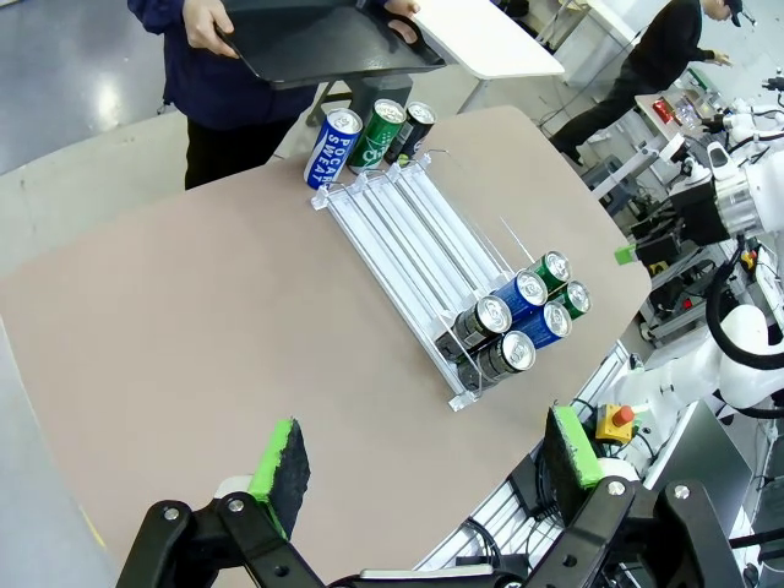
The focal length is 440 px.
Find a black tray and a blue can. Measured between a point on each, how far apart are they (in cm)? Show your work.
Black tray: pixel (295, 43), depth ~ 58.8 cm
Blue can: pixel (341, 128), depth ~ 57.6 cm
Gap in the image plane ~ 17.2 cm
Depth gap = 58.8 - 57.6 = 1.2 cm
Distance = sqrt(gap in the image plane**2 + depth gap**2) = sqrt(17.2**2 + 1.2**2) = 17.2 cm
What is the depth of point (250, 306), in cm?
55.3
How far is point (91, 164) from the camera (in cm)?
143.1
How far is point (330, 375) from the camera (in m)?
0.560
